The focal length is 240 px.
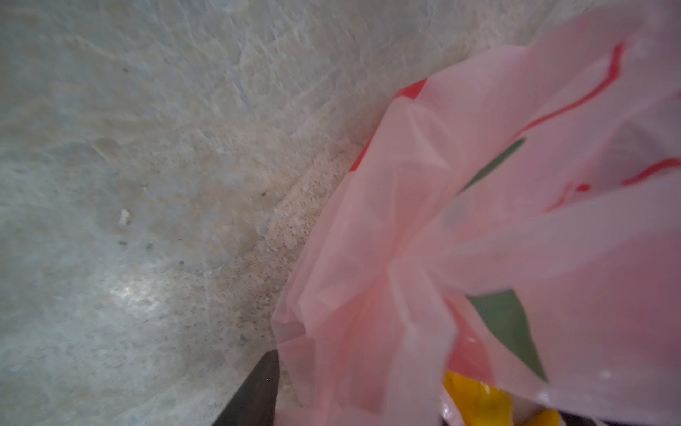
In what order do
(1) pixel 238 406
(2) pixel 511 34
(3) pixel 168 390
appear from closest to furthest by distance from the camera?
(1) pixel 238 406
(3) pixel 168 390
(2) pixel 511 34

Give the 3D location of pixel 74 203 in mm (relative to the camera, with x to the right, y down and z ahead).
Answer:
(-82, -7, 76)

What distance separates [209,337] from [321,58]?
0.365ft

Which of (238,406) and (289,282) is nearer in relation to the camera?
(238,406)

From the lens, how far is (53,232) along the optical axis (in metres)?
0.075

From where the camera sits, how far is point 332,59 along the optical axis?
3.66 inches

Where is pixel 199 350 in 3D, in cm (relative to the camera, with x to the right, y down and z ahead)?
(-5.2, 4.7, 9.5)

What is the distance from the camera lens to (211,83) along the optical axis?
0.082 meters

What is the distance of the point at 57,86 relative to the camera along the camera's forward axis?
0.070 m

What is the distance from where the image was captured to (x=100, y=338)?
8.4 centimetres

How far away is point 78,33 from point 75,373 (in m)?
0.103

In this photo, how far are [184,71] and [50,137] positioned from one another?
4.3cm

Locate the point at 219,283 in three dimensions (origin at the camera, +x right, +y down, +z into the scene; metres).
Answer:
(-0.044, 0.021, 0.094)

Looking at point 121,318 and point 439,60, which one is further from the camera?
point 439,60

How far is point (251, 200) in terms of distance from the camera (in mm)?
92

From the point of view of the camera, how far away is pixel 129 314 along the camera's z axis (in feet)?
0.281

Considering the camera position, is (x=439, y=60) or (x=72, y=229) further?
(x=439, y=60)

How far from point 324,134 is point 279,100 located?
2.0 centimetres

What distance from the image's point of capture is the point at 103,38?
0.072 meters

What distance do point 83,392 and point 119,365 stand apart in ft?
0.046

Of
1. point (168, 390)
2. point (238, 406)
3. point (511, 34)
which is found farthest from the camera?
point (511, 34)

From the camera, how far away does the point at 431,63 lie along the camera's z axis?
10.6 cm
